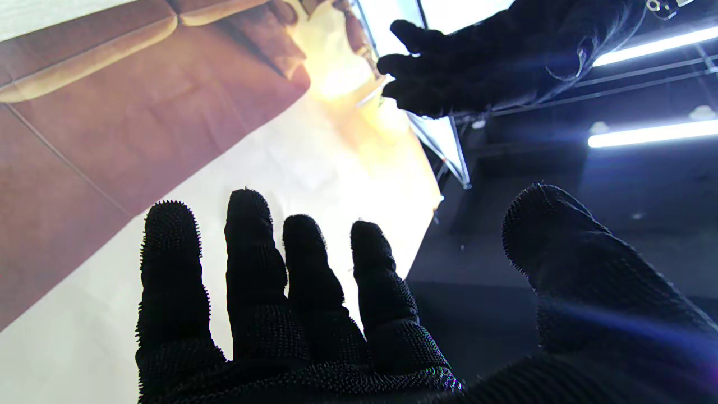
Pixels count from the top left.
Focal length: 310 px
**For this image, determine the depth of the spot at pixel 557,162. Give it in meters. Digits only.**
3.125

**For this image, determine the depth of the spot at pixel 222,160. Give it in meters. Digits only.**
0.781

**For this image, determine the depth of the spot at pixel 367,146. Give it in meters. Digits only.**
1.125

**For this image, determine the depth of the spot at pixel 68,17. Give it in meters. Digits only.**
0.425

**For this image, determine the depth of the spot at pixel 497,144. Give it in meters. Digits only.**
3.664

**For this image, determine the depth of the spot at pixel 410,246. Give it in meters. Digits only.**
1.238

